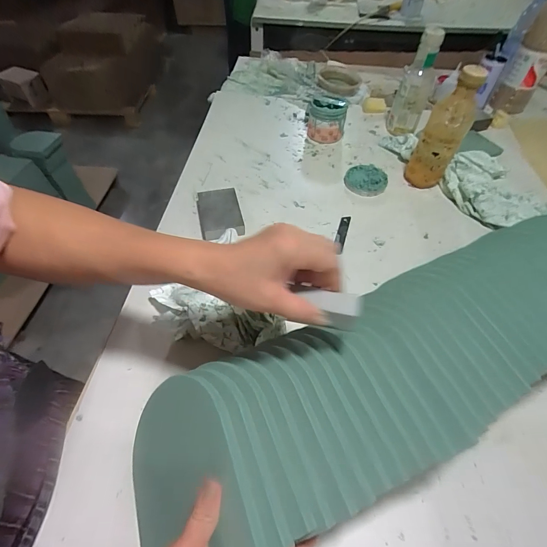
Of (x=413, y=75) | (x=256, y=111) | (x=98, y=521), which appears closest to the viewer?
(x=98, y=521)

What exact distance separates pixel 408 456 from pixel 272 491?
11.9cm

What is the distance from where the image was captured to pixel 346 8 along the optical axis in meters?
1.42

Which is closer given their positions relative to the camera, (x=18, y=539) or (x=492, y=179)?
(x=18, y=539)

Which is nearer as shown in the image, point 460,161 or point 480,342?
point 480,342

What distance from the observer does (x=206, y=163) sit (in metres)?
0.67

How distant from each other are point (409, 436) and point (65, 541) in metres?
0.34

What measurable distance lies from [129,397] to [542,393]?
0.53m

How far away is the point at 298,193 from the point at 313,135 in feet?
0.64

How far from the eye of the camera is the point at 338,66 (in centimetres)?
96.5

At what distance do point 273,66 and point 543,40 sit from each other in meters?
0.67

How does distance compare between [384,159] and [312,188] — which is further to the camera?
[384,159]

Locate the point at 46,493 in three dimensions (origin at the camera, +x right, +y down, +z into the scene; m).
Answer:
(-0.220, 0.213, 0.314)

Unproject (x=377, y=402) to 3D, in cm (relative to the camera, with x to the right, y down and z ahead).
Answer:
(9.8, 12.2, 30.7)

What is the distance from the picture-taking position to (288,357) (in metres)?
0.33

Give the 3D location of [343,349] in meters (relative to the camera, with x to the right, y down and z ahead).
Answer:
(0.071, 0.078, 0.332)

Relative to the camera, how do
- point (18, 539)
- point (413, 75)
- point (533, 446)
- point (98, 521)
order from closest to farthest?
point (18, 539), point (98, 521), point (533, 446), point (413, 75)

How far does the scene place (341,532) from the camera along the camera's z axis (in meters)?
0.33

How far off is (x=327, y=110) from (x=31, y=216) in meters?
0.61

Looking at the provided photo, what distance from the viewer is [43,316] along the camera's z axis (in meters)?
1.55

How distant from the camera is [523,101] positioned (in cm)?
87.3

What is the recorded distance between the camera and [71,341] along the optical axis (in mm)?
1591

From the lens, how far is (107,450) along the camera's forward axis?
373mm
